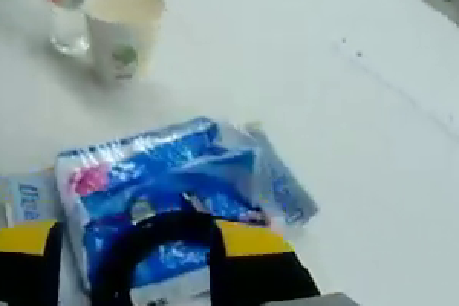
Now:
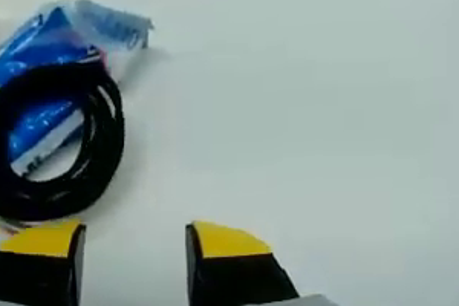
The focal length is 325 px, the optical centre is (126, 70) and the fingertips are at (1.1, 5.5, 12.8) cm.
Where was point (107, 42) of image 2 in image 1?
[273, 207]
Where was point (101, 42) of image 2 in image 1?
[268, 205]
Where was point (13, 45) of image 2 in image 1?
[171, 145]
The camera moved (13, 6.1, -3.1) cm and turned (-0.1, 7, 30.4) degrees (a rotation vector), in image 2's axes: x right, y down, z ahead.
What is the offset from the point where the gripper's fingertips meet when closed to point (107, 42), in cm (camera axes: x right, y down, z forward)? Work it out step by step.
Match in image 1: (273, 207)
Lens distortion: too large to triangulate
Depth ≈ 24.5 cm
Right of the camera = (x - centre x) · depth / focal length = (107 - 126) · 24.5 / 325 = -1.4 cm
Down from the camera = (y - centre y) · depth / focal length = (42 - 70) · 24.5 / 325 = -2.1 cm
Offset = (right, down, depth) - fingertips = (-1.4, -2.1, 24.5) - (1.1, 5.5, 12.8) = (-2.5, -7.6, 11.7) cm
Between the fingers? no
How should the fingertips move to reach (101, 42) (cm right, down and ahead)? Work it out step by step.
Match in image 1: (268, 205)
Lens distortion: too large to triangulate
Depth ≈ 24.6 cm
Right of the camera = (x - centre x) · depth / focal length = (101 - 126) · 24.6 / 325 = -1.9 cm
Down from the camera = (y - centre y) · depth / focal length = (42 - 70) · 24.6 / 325 = -2.1 cm
Offset = (right, down, depth) - fingertips = (-1.9, -2.1, 24.6) - (1.1, 5.5, 12.8) = (-3.0, -7.6, 11.8) cm
Between the fingers? no
